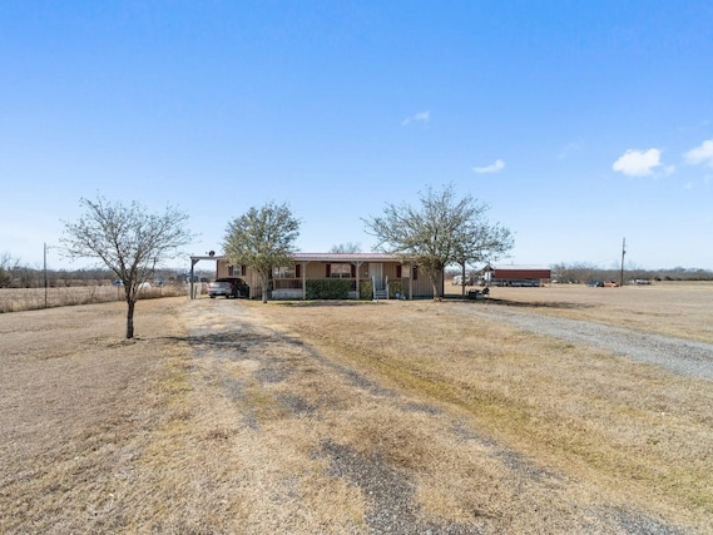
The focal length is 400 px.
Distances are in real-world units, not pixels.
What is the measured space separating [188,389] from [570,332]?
10.3 meters

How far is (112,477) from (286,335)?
26.7 ft

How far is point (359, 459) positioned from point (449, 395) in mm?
2851

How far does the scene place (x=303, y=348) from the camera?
9.91m

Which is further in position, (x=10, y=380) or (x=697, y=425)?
(x=10, y=380)

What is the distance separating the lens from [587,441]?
4784 mm

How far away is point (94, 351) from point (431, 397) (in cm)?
814

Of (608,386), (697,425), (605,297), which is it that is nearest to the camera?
(697,425)

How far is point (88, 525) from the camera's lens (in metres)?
3.03

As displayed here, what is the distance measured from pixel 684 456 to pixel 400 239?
19326mm

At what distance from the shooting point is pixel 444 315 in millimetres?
15941

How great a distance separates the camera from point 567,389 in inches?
261

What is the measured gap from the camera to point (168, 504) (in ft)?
10.8

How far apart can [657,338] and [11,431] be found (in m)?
13.6

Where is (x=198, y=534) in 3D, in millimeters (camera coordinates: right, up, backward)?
(-1151, -1949, -2923)

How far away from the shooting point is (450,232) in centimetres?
2259

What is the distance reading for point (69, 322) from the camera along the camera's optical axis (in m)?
14.9

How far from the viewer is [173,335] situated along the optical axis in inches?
471

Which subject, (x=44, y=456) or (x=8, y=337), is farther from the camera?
(x=8, y=337)

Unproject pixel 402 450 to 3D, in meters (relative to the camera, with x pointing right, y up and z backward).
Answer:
(0.50, -1.98, -4.33)

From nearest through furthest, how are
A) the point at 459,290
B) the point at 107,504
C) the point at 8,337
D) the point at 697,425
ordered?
1. the point at 107,504
2. the point at 697,425
3. the point at 8,337
4. the point at 459,290

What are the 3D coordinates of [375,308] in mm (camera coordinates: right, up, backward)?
(875, -1931, -18609)
